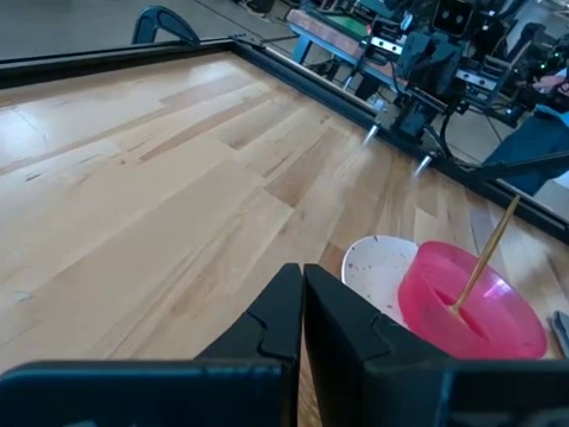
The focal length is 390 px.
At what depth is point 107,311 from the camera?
221mm

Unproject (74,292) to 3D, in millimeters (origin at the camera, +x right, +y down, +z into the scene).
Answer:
(-124, 47, 221)

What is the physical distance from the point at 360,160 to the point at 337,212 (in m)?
0.182

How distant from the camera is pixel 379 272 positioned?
1.220 ft

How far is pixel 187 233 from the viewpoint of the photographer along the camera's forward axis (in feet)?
0.990

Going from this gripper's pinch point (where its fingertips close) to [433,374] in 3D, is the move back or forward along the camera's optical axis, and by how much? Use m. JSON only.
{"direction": "back", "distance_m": 0.068}

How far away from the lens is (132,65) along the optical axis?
1.632 ft

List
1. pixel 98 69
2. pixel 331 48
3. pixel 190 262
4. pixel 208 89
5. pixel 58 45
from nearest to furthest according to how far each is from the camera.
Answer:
pixel 190 262
pixel 98 69
pixel 208 89
pixel 331 48
pixel 58 45

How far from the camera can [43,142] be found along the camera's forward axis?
30.9 centimetres

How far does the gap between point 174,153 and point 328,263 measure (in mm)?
187

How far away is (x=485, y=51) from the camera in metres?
0.512

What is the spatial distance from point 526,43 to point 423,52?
12.5 cm

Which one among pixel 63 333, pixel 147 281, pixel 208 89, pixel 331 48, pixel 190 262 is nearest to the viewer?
pixel 63 333

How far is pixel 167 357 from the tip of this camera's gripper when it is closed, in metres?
0.143

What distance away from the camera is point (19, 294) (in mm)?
206

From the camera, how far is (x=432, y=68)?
0.534 meters

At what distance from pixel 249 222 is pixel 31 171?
176 mm

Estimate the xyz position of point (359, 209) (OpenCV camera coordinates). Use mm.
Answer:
(89, -5, 461)

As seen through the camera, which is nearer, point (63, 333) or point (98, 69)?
point (63, 333)

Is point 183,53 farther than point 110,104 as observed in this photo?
Yes

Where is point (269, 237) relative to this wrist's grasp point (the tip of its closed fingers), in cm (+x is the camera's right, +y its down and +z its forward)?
(-2.0, 0.2, 23.4)

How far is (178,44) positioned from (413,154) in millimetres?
446

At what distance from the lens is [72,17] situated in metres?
2.979

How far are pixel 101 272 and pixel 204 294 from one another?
68 mm

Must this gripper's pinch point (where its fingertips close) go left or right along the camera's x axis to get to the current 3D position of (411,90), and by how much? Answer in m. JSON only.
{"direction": "right", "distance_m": 0.177}

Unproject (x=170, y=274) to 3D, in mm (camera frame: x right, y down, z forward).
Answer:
(-79, 42, 262)

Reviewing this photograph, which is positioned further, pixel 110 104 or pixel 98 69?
pixel 98 69
